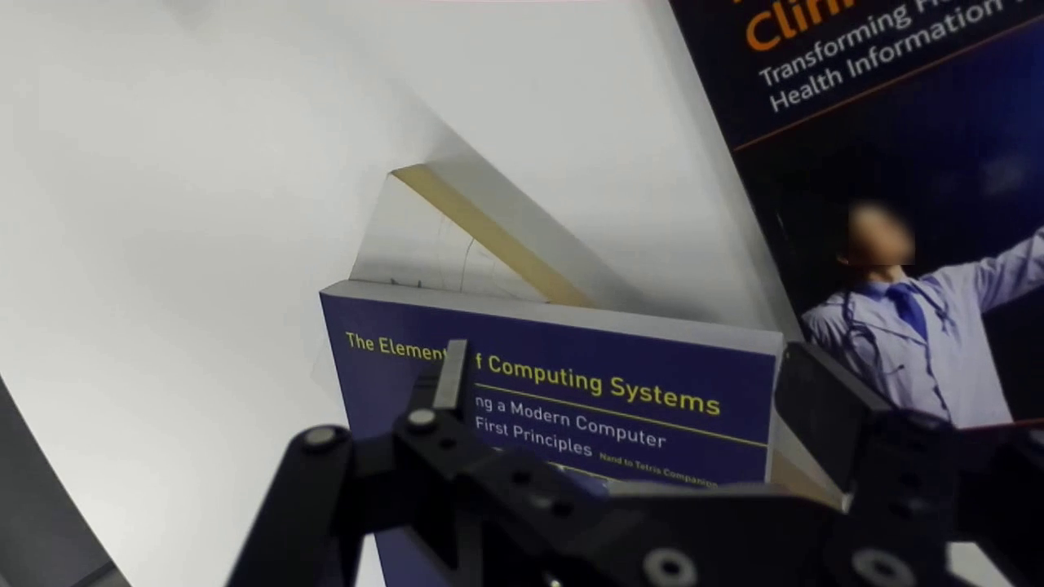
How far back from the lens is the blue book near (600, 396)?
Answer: Approx. 212 millimetres.
